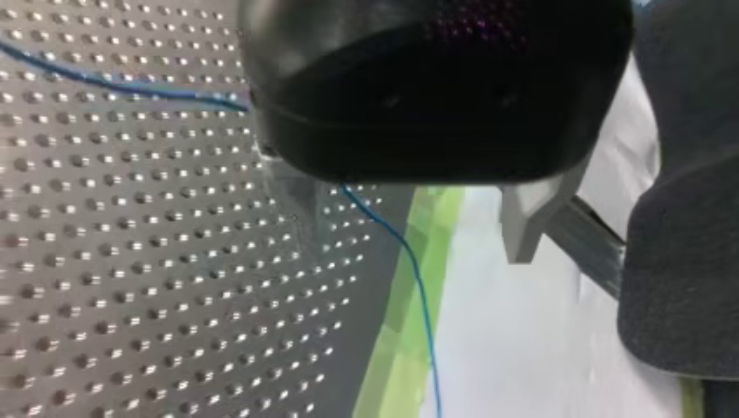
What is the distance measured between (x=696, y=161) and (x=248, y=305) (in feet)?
2.191

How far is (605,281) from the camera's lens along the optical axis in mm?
623

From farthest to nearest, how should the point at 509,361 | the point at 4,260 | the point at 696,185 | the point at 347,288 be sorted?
the point at 696,185
the point at 509,361
the point at 347,288
the point at 4,260

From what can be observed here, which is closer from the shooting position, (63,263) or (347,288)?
(63,263)

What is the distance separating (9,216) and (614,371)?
554 millimetres

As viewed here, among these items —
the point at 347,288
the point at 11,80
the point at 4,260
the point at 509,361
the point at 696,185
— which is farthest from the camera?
the point at 696,185

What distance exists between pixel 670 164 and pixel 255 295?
27.72 inches

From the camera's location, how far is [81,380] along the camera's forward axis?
27.4cm

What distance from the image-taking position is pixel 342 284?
1.281 feet

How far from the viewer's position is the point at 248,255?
0.353m

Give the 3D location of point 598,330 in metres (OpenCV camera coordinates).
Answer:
(0.243, 0.114, 0.578)

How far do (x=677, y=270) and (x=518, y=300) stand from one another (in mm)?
242

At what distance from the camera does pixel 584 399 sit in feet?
1.705

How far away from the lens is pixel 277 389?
1.095ft

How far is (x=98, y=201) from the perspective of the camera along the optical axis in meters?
0.310

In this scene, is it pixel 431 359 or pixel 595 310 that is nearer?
pixel 431 359

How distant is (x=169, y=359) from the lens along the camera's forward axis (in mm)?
302

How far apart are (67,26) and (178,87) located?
74 mm

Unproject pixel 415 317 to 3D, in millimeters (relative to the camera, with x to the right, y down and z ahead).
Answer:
(32, 74, 422)

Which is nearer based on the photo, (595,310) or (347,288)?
(347,288)

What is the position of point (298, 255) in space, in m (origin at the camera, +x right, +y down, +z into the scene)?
(-0.055, 0.021, 0.376)

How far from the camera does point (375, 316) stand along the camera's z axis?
0.399 m

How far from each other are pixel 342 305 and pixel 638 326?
0.383 meters
